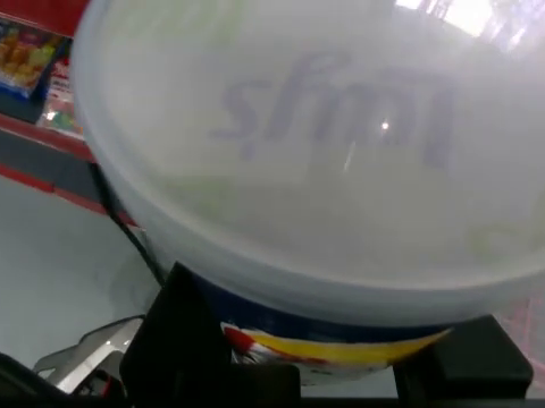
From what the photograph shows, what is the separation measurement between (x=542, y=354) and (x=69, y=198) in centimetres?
127.9

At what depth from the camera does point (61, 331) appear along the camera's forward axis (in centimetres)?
111.4

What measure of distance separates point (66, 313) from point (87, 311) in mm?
69

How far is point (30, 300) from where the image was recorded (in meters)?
1.15

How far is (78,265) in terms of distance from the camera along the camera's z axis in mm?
1167

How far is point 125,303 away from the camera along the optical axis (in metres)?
1.11

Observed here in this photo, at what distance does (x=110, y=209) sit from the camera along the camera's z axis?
3.857ft

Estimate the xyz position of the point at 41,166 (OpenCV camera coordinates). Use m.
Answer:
(-0.769, -0.126, 1.239)

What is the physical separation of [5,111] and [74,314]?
0.62m

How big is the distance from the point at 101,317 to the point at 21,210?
19.06 inches

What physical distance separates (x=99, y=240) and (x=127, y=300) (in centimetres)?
21.9

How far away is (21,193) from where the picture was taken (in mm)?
1268

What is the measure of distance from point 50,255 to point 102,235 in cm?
18.1

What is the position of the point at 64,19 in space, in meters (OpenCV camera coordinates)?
(-0.196, -0.173, 0.349)

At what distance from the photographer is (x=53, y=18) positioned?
1.160 ft

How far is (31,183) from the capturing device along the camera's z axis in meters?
1.24

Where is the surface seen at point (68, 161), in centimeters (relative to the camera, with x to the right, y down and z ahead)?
(-67.4, -14.0, 123.1)

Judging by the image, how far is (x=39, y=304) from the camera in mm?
1147
